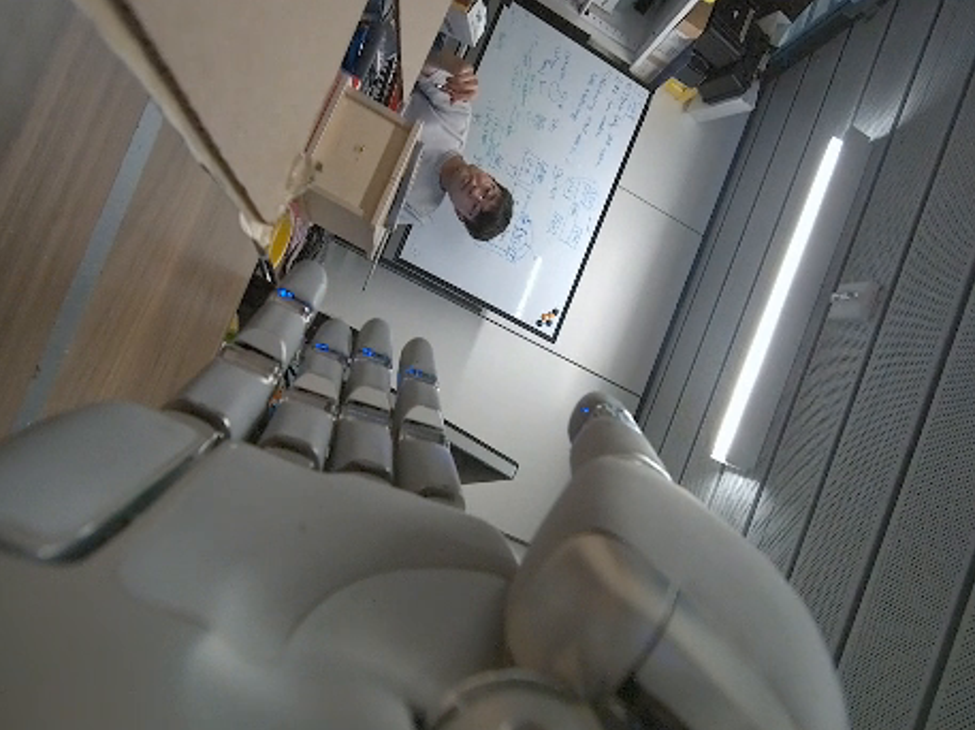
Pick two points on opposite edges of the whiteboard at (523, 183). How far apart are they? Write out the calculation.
Actual size ~ 114.3 cm
Edges: (475, 298), (581, 46)
Apparent size = sqrt((581 - 475)**2 + (298 - 46)**2) = 273 px
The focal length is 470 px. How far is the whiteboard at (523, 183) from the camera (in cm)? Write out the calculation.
Distance = focal length * actual size / apparent size = 470 * 114.3 / 273 = 196.8 cm
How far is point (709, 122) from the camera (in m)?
2.43
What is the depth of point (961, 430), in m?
1.20
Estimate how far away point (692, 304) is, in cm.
236.0
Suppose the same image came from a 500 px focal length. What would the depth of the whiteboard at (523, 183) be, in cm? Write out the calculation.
Distance = focal length * actual size / apparent size = 500 * 114.3 / 273 = 209.3 cm
